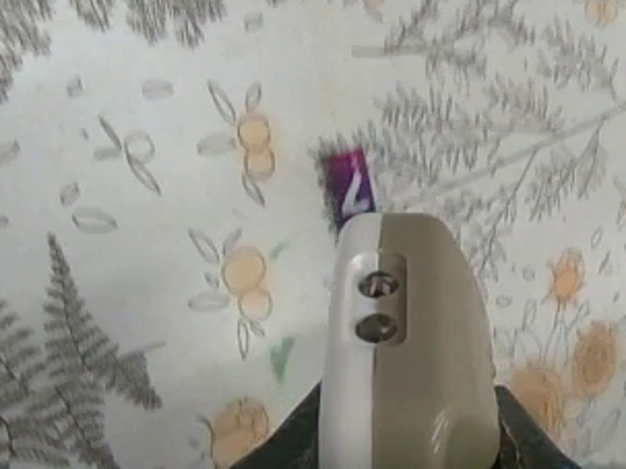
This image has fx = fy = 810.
**Question:** point x=137, y=391 vs point x=593, y=27, which is further away
**Answer:** point x=593, y=27

**Question:** i need the depth for point x=282, y=176
In meters, please.
**Answer:** 0.226

**Question:** What's the depth to point x=158, y=354? In meters, please.
**Answer:** 0.208

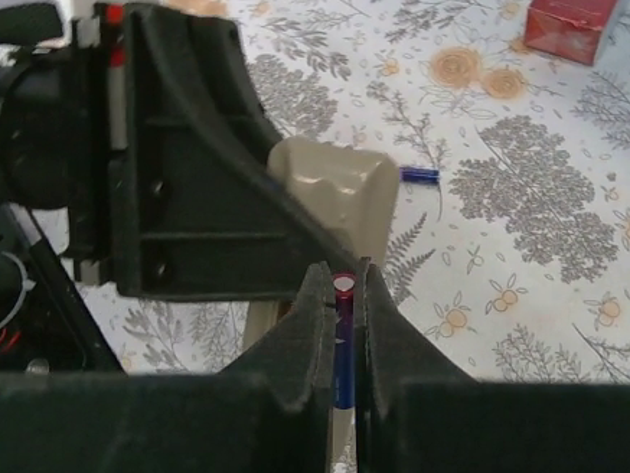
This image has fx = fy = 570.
**Question:** point x=395, y=361 vs point x=617, y=3, which is further away
**Answer:** point x=617, y=3

**Question:** i need the depth for point x=201, y=369
In meters, please.
**Answer:** 0.400

**Question:** What's the depth to point x=231, y=253? In meters, please.
**Answer:** 0.202

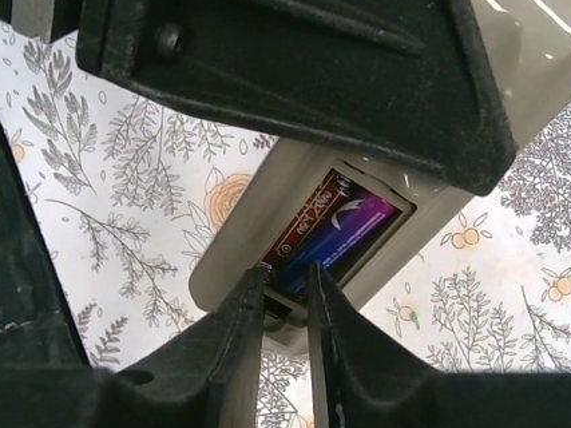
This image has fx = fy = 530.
**Question:** point x=518, y=301 vs point x=185, y=59, which is further away
**Answer:** point x=518, y=301

**Question:** i need the depth for point x=474, y=320
In meters, please.
**Answer:** 0.299

**Question:** What's the depth to point x=380, y=74? In meters, please.
**Answer:** 0.099

